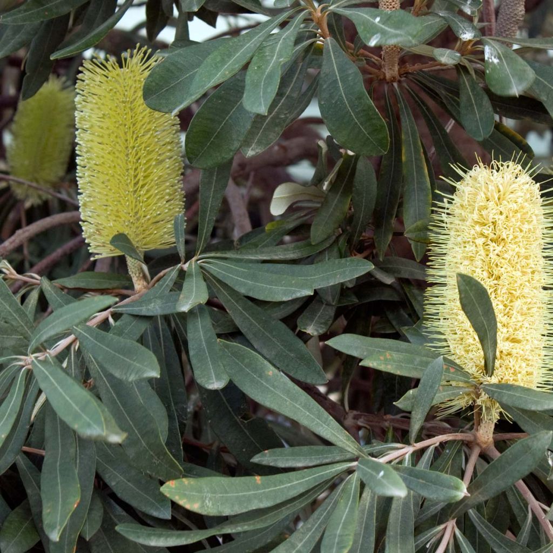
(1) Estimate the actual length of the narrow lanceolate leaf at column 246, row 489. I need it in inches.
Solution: I'd guess 4.3 in.
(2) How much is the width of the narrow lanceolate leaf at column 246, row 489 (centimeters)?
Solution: About 1.9 cm across.
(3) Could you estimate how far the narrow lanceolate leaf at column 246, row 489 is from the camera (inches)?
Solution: About 23.5 in from the camera.
